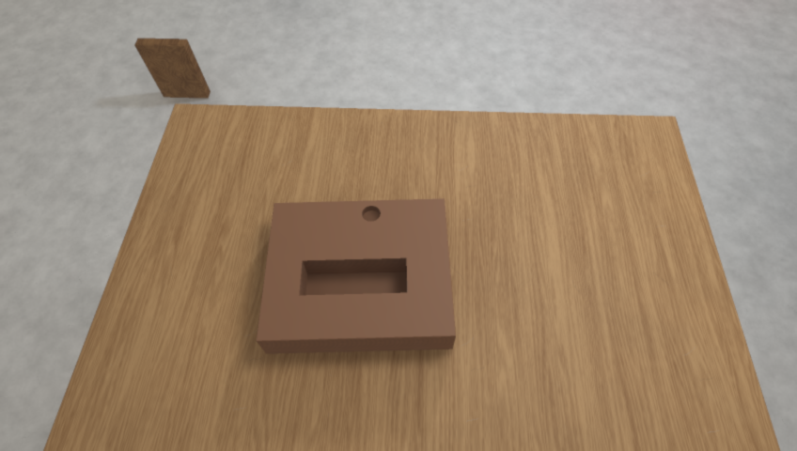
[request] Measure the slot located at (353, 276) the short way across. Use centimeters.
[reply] 3.9 cm
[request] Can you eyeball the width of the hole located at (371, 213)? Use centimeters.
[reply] 2.0 cm
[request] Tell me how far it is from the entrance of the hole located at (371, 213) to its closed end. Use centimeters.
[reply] 1.0 cm
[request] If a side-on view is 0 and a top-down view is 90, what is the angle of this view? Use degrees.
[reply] 59 degrees
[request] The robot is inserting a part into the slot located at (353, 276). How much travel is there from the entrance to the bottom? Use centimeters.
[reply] 3.3 cm
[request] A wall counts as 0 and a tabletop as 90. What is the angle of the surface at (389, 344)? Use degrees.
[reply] 0 degrees
